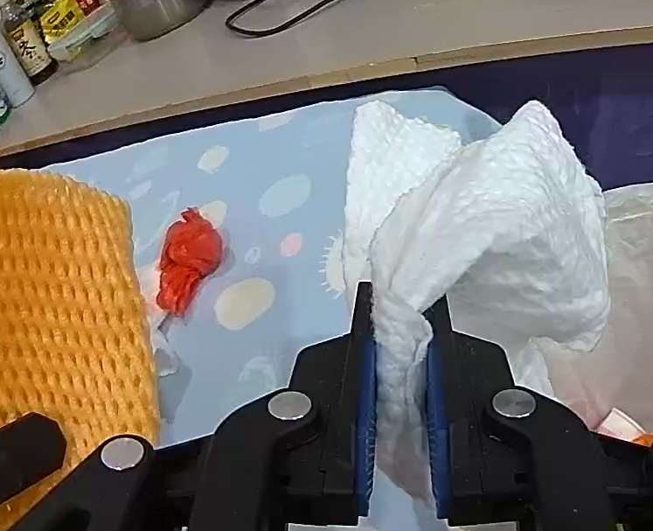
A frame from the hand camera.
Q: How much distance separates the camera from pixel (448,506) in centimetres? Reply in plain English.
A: I'd say 7.3 cm.
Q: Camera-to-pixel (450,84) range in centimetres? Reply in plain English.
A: Somewhere near 53.8 cm.
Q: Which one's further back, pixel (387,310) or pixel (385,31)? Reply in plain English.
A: That would be pixel (385,31).
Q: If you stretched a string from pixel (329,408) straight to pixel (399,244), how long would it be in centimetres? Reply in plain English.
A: About 4.6 cm apart.
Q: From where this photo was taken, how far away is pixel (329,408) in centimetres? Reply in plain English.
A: Approximately 8.7 cm.
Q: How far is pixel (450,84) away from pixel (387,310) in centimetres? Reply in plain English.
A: Roughly 48.3 cm in a straight line.
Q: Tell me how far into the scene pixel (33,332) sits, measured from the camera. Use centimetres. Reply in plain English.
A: 14.9 cm.
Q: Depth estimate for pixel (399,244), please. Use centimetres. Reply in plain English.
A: I'd say 12.0 cm.
